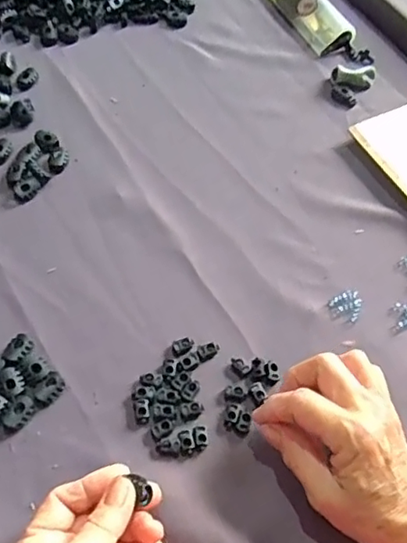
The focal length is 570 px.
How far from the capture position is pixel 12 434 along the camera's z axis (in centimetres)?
37.8

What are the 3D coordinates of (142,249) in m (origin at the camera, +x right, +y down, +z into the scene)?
(-0.049, -0.017, 0.462)

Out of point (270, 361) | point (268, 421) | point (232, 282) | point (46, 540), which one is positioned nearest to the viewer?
point (46, 540)

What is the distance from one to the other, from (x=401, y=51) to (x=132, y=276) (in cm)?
40.6

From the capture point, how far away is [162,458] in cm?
37.3

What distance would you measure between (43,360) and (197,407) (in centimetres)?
11.3

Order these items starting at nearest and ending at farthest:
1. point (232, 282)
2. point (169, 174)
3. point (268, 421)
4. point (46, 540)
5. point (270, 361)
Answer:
1. point (46, 540)
2. point (268, 421)
3. point (270, 361)
4. point (232, 282)
5. point (169, 174)

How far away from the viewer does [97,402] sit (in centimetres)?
39.4

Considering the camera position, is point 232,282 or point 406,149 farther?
point 406,149

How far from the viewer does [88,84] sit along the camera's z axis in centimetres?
56.3

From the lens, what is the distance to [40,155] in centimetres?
50.1

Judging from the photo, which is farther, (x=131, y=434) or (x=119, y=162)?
(x=119, y=162)

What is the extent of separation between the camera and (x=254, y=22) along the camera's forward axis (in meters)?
0.629

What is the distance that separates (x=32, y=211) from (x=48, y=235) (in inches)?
1.12

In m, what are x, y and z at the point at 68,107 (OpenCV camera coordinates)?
(-0.129, -0.156, 0.543)

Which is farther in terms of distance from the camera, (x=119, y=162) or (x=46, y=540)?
(x=119, y=162)

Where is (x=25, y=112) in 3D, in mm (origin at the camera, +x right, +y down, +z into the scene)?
(-163, -146, 525)

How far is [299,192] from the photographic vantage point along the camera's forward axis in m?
0.503

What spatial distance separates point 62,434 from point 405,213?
0.329 metres

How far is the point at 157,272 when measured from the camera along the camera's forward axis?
45.1 cm

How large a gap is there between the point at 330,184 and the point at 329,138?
55 mm

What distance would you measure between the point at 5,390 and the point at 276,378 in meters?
0.185

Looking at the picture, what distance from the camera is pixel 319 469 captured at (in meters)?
0.336
